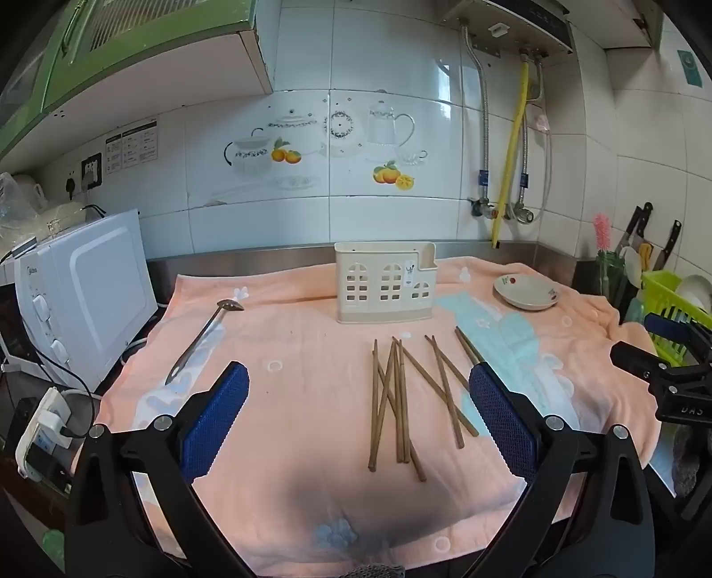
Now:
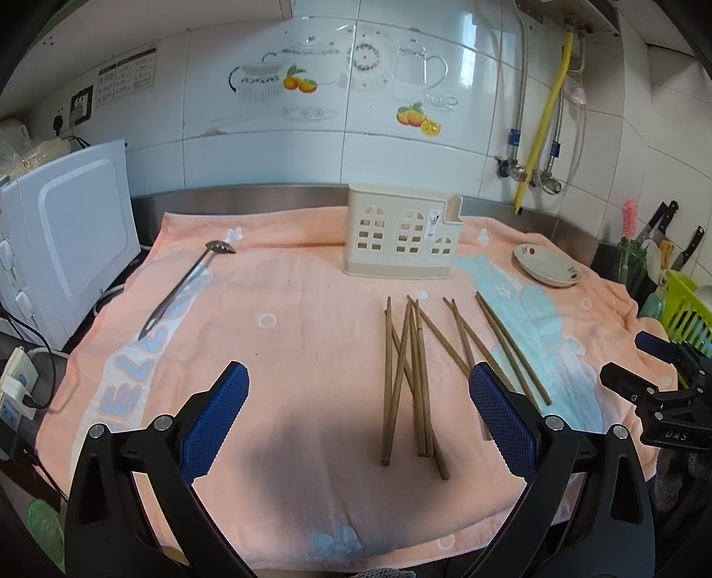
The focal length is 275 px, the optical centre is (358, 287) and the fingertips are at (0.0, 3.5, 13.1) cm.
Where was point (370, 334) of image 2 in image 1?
[360, 372]
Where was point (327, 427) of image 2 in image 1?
[325, 447]
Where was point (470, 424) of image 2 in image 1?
[445, 437]
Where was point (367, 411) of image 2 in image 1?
[357, 433]
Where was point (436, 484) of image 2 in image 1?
[416, 485]
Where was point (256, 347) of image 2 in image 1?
[266, 386]
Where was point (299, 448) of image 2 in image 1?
[302, 465]
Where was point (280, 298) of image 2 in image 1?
[284, 347]
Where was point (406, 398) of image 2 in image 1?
[390, 419]
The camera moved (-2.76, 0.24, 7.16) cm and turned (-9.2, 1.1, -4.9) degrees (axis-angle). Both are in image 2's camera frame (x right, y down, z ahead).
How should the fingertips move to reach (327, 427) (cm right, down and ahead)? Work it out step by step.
Same point in image 1: (325, 447)
Lens distortion: too large to triangulate
Estimated depth ≈ 22.3 cm
Right of the camera ≈ -2.8 cm
Down from the camera ≈ 12.6 cm
From the fingertips = (right, down, depth) - fingertips = (-2.8, 12.6, 22.3) - (0.0, 3.5, 13.1) = (-2.8, 9.1, 9.2) cm
Would the fingertips close on that exact spot? no
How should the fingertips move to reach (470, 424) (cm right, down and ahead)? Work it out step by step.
Same point in image 1: (445, 437)
Lens distortion: too large to triangulate
Estimated depth ≈ 23.2 cm
Right of the camera ≈ 11.0 cm
Down from the camera ≈ 13.6 cm
From the fingertips = (right, down, depth) - fingertips = (11.0, 13.6, 23.2) - (0.0, 3.5, 13.1) = (11.0, 10.1, 10.1) cm
Would the fingertips close on that exact spot? no
